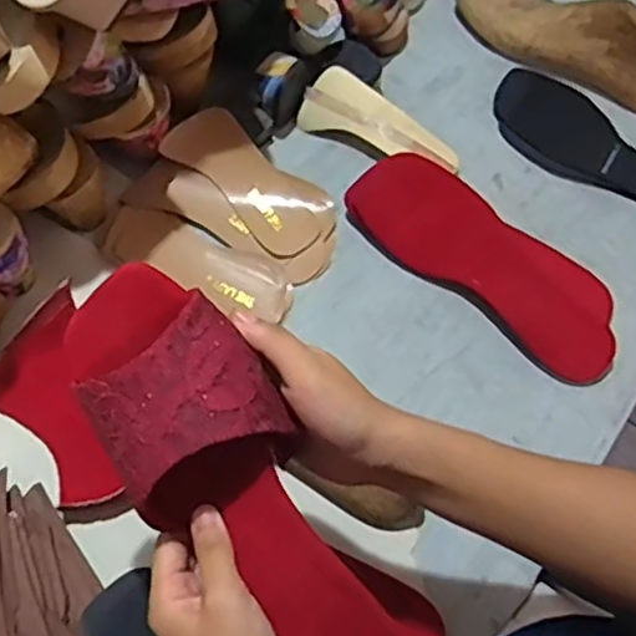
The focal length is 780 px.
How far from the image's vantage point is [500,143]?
73.3 cm

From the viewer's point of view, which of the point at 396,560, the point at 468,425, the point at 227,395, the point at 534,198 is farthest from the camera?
the point at 534,198

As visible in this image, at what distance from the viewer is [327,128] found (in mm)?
723

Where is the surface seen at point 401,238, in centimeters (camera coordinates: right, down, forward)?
(7.0, -6.7, 65.8)

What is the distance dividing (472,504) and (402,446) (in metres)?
0.052

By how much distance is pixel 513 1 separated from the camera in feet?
2.481

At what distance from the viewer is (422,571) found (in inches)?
22.08

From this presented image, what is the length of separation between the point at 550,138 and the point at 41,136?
449mm

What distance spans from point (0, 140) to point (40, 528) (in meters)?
0.272

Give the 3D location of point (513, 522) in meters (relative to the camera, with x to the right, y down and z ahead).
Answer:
(0.102, 0.107, 0.409)

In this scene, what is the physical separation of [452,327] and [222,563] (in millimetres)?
335

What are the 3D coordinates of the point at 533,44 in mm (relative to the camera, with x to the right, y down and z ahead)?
(206, -262, 755)

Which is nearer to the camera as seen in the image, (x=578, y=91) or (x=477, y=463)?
(x=477, y=463)

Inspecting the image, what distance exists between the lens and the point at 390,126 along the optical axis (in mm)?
707

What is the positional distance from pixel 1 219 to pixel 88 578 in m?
0.266

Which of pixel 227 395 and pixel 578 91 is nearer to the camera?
pixel 227 395

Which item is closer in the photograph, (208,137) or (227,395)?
(227,395)

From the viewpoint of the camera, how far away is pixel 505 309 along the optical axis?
2.096 ft

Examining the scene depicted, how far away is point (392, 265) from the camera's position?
677 mm

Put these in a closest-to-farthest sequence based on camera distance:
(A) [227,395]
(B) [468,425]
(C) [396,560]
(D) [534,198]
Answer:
(A) [227,395]
(C) [396,560]
(B) [468,425]
(D) [534,198]

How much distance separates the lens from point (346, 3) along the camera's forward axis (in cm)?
72.3

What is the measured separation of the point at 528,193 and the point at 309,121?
0.697ft

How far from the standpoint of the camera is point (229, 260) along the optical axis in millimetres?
664
